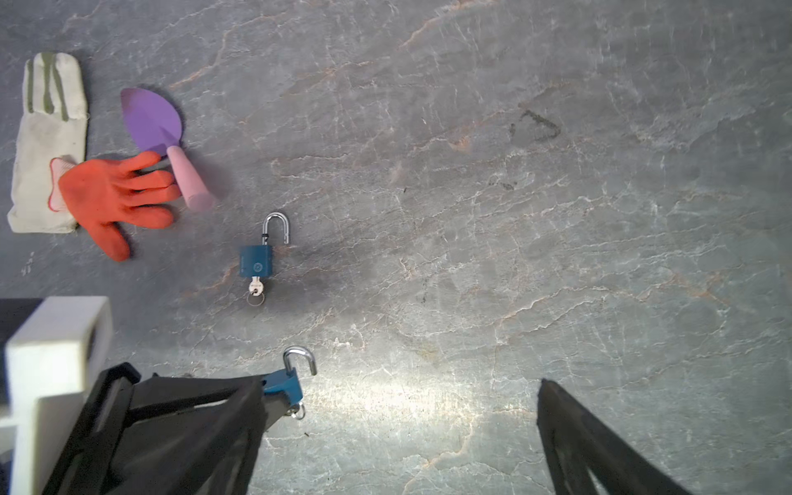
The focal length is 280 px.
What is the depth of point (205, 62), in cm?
37.4
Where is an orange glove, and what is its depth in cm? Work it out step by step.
Pixel: (105, 193)
Endpoints: (95, 159), (149, 228)
Apparent span = sqrt((149 - 95)^2 + (228 - 159)^2) = 88 px
Physical span ≈ 12.0 cm
Distance from the camera = focal length * physical span / apparent span = 280 * 12.0 / 88 = 38.2 cm
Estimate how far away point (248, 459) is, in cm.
9.2
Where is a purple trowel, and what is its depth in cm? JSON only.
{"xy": [152, 121], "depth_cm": 37.2}
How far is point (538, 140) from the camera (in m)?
0.287
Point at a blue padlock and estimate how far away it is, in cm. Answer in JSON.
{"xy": [254, 255], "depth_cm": 32.3}
